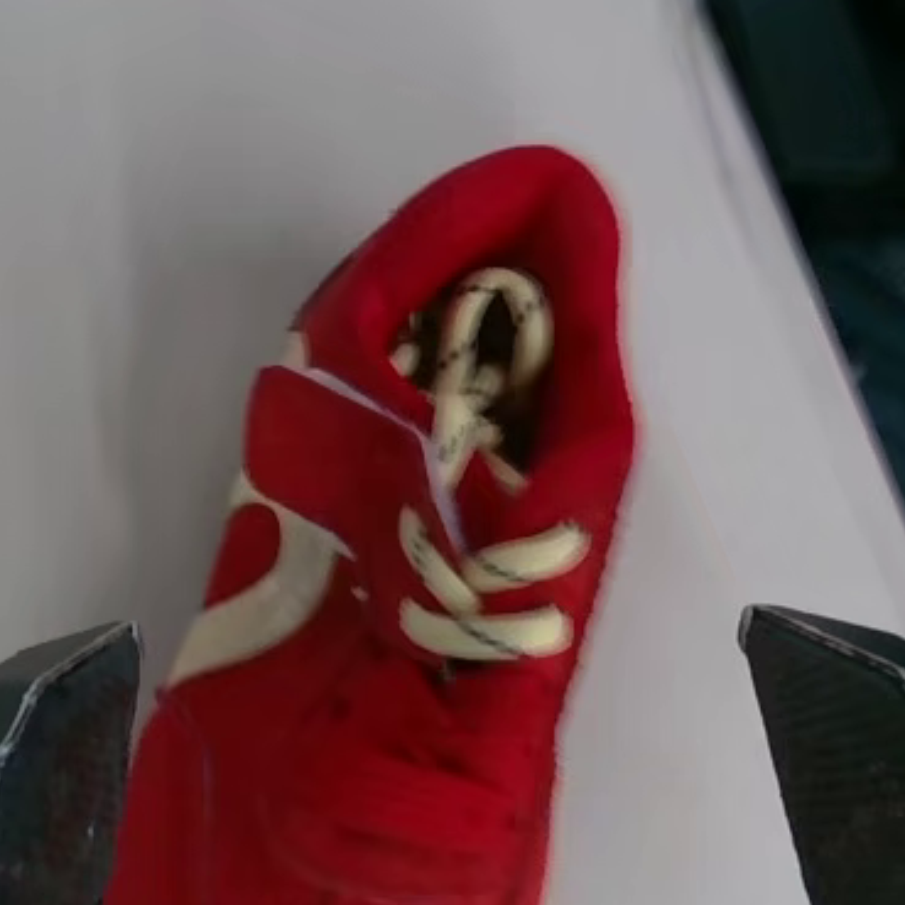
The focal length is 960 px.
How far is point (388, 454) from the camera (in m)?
0.139
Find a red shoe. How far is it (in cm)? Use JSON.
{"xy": [322, 903], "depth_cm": 12.1}
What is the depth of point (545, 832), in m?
0.130
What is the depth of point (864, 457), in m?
0.224
